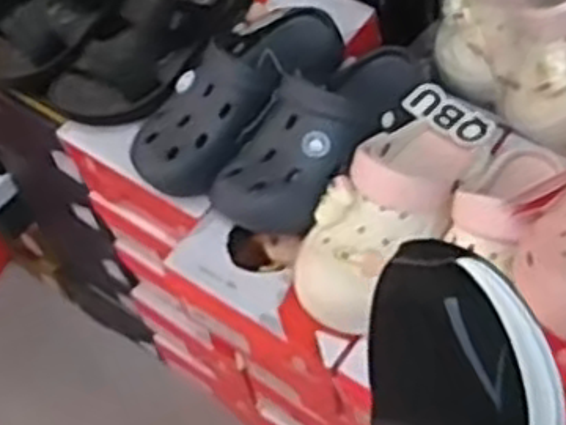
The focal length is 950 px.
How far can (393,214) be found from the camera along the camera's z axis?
2.764 feet

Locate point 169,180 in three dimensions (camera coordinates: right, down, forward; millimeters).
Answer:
(-108, -33, 935)

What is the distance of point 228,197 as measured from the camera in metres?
0.91

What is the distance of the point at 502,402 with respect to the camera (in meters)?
0.43

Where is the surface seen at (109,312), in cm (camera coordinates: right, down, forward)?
(-26.5, 15.2, 152.6)

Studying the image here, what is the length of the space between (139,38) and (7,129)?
25.8 cm

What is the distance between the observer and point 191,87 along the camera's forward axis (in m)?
0.94

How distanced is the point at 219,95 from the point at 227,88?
0.035 feet

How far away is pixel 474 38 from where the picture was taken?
0.98m

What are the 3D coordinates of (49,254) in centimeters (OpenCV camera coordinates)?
(-34.4, 5.9, 147.3)

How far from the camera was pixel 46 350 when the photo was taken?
1.54 meters

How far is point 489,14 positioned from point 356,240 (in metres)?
0.30

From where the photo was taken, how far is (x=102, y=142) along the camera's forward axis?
3.330 ft

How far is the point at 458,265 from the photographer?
17.13 inches

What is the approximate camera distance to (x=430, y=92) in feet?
3.07
